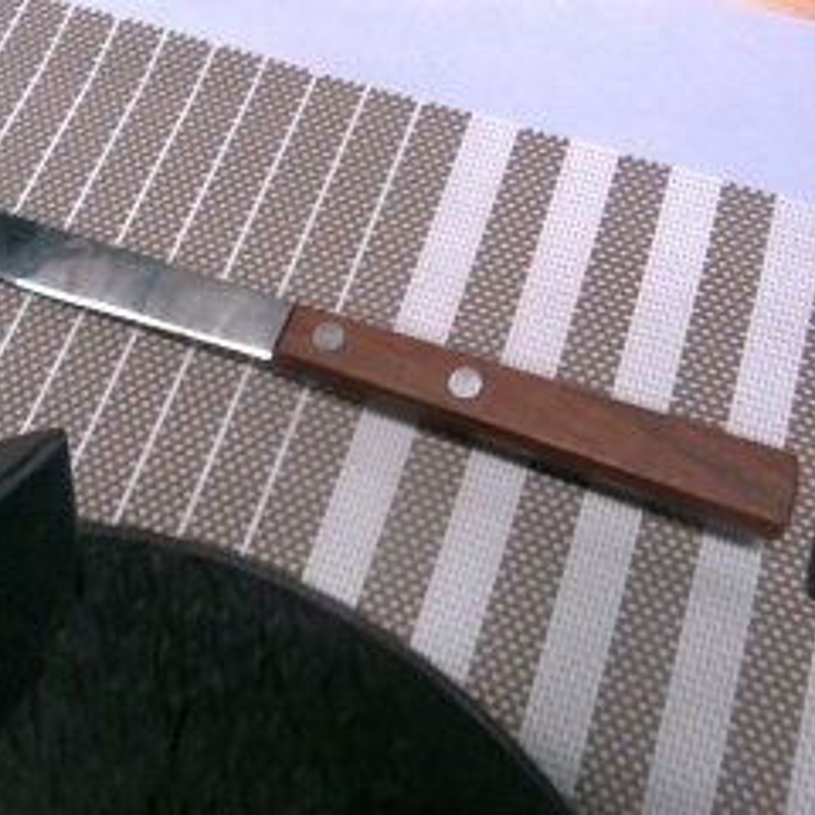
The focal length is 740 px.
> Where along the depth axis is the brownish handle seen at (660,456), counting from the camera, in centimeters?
I'd estimate 13.0 cm.
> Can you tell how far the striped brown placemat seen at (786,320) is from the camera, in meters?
The striped brown placemat seen at (786,320) sits about 0.147 m away.
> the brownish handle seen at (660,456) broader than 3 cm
no
